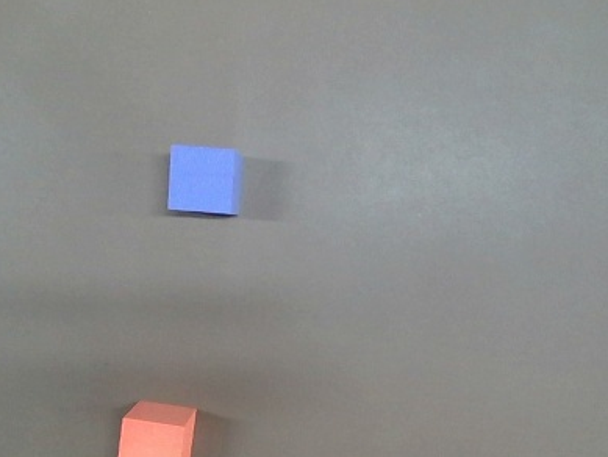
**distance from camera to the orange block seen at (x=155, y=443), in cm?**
58 cm.

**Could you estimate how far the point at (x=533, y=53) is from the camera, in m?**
0.62 m.

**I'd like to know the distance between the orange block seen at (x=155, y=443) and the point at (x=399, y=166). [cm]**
37 cm.

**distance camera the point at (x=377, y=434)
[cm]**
63 cm.

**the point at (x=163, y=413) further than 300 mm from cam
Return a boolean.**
True

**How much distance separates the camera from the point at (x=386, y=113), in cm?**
62 cm.

